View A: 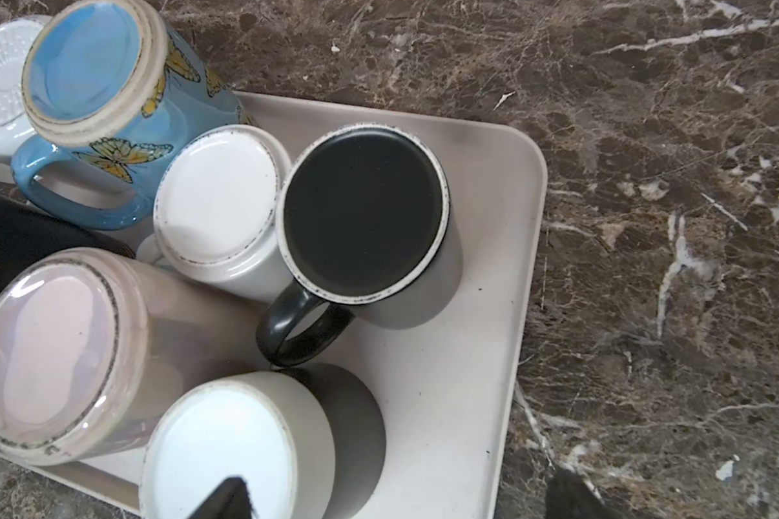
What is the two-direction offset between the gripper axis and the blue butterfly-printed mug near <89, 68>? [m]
0.15 meters left / 0.07 meters up

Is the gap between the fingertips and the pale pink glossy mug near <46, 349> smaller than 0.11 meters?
no

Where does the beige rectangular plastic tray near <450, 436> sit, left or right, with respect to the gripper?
right

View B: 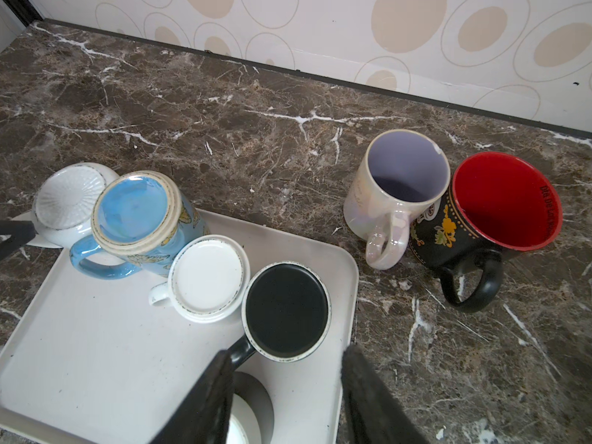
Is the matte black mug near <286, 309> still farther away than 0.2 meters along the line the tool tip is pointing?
no

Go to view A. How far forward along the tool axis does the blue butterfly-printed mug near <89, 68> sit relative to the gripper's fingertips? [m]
0.17 meters

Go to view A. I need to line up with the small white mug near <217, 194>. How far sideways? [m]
0.09 meters left

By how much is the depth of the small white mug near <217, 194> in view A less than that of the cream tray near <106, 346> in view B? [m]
0.07 meters

